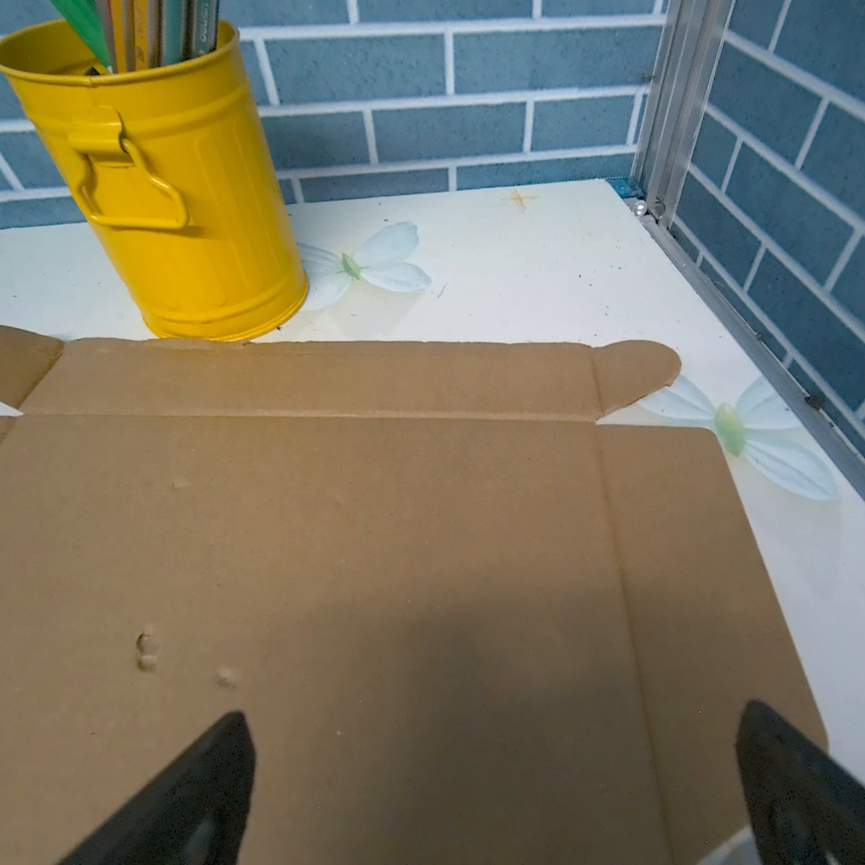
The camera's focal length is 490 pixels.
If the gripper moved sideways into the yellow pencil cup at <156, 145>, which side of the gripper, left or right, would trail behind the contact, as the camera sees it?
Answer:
right
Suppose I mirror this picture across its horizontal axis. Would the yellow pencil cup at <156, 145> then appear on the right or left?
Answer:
left
